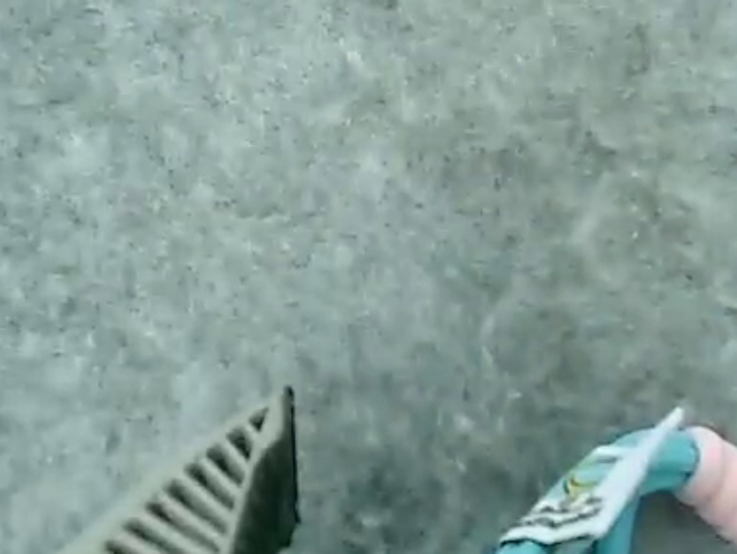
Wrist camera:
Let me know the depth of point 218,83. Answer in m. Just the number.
0.178
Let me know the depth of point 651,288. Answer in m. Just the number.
0.170
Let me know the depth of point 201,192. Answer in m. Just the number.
0.170
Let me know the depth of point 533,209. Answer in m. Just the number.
0.174
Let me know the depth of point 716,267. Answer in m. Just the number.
0.173
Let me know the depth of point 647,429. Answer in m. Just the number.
0.159
